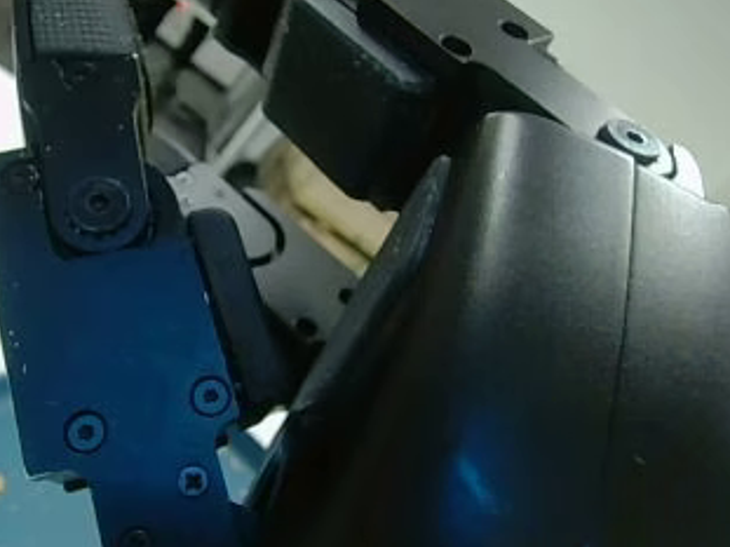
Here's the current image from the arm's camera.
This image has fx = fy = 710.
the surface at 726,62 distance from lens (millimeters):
3167
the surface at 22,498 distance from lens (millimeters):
220
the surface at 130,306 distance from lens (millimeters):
74
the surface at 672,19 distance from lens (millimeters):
3064
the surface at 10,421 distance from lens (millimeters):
244
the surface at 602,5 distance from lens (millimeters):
3000
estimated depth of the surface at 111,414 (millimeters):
72
